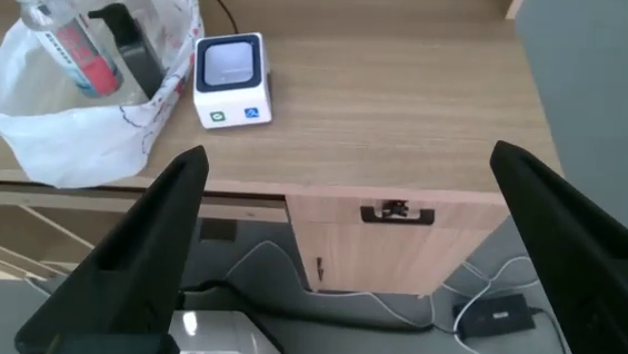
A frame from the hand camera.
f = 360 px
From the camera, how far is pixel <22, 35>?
roughly 42.9 centimeters

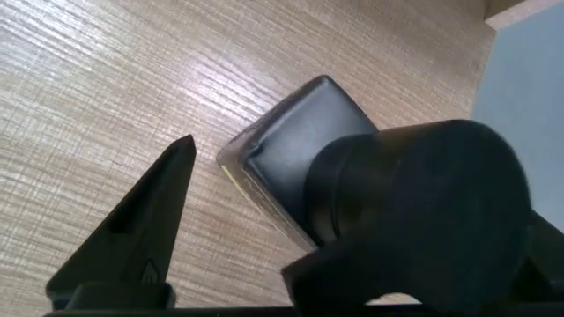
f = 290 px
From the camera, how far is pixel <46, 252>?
roughly 14.1 centimeters

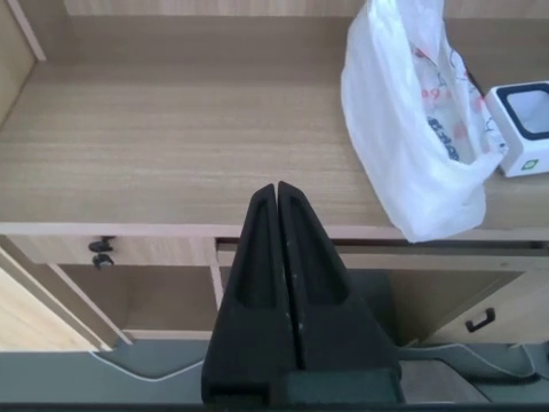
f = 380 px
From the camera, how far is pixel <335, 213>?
roughly 47.7 centimeters

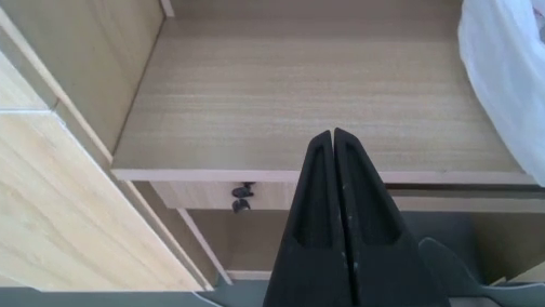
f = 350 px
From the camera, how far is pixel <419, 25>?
roughly 61.8 centimeters

